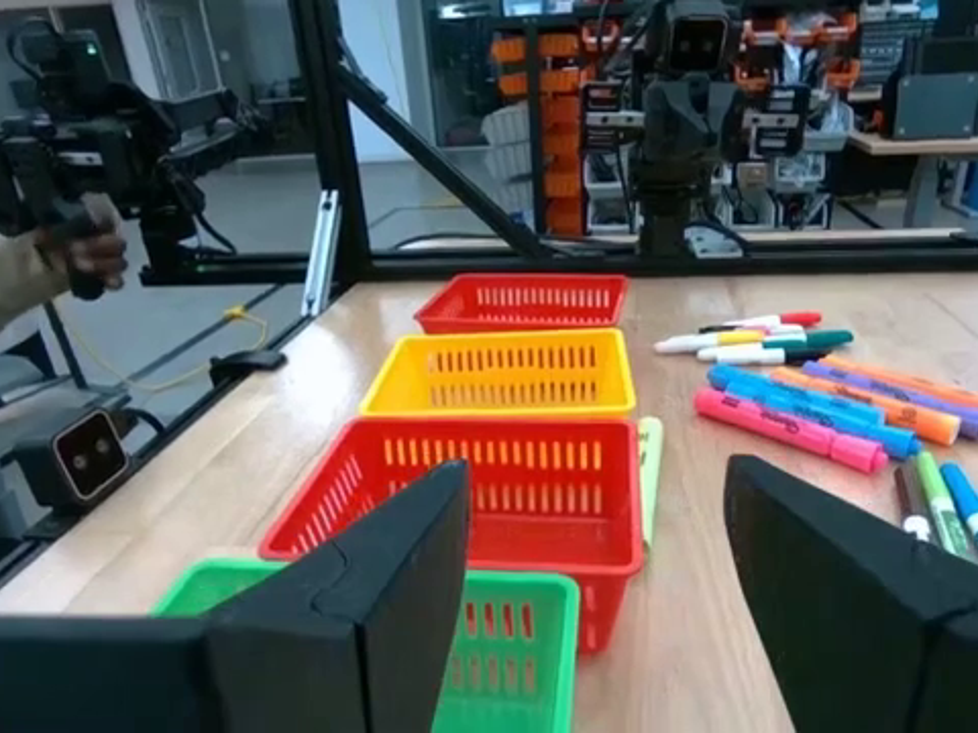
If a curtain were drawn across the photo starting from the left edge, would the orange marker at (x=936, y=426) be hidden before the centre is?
No

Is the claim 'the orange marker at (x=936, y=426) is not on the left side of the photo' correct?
Yes

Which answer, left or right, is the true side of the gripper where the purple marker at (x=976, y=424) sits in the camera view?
Right

